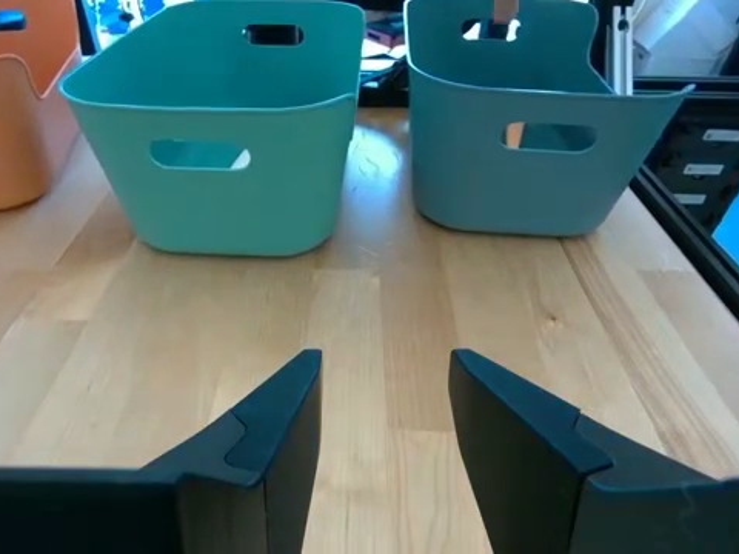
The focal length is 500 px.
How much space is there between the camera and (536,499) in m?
0.070

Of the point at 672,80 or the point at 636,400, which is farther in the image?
the point at 672,80

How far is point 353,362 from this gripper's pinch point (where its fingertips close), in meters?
0.190

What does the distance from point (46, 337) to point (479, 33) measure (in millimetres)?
506

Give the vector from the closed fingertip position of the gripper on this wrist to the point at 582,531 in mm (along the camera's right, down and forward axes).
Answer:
(22, 10, -50)

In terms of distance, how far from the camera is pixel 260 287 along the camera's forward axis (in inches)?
13.53

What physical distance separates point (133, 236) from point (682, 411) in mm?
387

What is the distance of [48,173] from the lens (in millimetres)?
411

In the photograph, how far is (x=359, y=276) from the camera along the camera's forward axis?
358mm

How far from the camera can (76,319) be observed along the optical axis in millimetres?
311

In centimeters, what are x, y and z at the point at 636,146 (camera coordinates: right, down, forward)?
(17.4, -8.5, 33.7)

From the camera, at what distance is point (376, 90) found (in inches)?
23.27

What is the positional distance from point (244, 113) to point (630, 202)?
13.86 inches

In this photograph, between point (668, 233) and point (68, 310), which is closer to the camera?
point (68, 310)

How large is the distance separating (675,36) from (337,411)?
133.79 inches

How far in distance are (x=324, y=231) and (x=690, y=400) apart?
0.250 meters

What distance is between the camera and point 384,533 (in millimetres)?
222

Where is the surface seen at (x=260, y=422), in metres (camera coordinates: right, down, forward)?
(-0.015, 0.021, 0.069)

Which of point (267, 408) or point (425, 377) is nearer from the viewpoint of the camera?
point (267, 408)

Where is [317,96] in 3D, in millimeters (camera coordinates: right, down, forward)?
(-55, -188, 516)

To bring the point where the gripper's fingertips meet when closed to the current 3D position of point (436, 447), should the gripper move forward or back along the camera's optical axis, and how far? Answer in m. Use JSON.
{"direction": "forward", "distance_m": 0.147}

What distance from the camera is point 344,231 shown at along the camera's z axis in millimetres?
399

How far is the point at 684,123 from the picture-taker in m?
0.608

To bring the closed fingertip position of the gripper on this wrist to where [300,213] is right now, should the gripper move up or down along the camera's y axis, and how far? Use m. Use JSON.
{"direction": "up", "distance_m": 0.064}

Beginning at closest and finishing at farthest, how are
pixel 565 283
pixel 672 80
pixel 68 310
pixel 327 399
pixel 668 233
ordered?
pixel 327 399 < pixel 68 310 < pixel 565 283 < pixel 668 233 < pixel 672 80

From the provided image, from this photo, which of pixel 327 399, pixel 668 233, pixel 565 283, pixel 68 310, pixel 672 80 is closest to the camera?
pixel 327 399

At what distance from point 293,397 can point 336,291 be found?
0.265 meters
